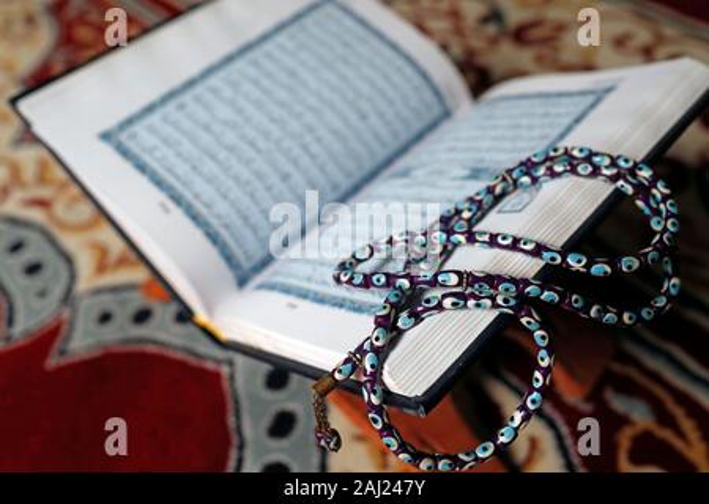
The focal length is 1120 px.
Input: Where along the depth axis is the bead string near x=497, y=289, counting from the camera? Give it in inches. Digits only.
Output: 18.7
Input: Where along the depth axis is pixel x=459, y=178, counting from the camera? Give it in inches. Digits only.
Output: 22.5
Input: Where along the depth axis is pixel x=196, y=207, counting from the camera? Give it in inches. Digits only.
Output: 22.8
